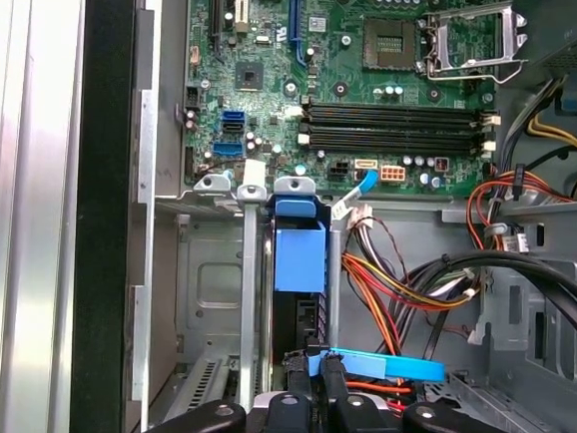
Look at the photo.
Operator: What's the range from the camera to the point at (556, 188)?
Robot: Relative to the camera, the point at (556, 188) sits at a depth of 13.2 inches.
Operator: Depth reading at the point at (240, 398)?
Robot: The distance between the lens and the point at (240, 398) is 6.7 inches.
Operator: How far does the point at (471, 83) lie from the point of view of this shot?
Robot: From the viewpoint of this photo, the point at (471, 83) is 12.5 inches away.
